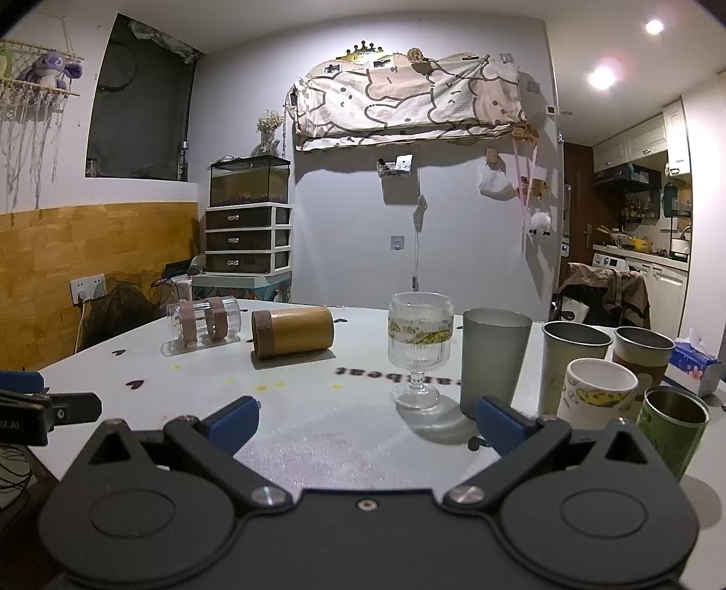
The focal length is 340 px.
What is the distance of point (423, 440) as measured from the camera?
12.33 inches

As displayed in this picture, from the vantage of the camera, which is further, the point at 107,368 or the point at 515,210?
the point at 515,210

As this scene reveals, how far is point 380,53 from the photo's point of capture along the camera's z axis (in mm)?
1131

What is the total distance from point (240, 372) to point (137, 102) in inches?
58.91

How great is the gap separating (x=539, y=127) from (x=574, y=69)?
852 millimetres

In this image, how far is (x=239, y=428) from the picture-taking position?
0.111 m

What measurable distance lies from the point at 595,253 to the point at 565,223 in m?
0.431

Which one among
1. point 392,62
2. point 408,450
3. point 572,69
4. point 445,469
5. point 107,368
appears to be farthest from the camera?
point 572,69

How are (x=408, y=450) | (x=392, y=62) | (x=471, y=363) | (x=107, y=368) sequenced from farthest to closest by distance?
(x=392, y=62)
(x=107, y=368)
(x=471, y=363)
(x=408, y=450)

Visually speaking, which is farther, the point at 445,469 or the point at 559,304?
the point at 559,304

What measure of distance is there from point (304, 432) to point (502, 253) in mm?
1154

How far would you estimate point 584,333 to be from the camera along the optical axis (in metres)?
0.334

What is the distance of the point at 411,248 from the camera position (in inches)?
52.73

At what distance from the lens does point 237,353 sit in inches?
20.53

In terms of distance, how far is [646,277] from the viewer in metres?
1.806

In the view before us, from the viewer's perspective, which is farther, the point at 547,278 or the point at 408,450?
the point at 547,278

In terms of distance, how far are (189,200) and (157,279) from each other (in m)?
0.441

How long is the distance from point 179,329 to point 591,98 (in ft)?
8.525

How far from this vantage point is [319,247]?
1.423 metres

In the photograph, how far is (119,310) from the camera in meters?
0.916

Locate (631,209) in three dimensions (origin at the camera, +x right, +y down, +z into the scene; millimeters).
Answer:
(2606, -1056, 2513)

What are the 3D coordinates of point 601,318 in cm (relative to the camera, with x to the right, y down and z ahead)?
(95.0, 1.4, 115.7)

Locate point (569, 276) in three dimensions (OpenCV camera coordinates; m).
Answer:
(0.799, -0.157, 1.189)
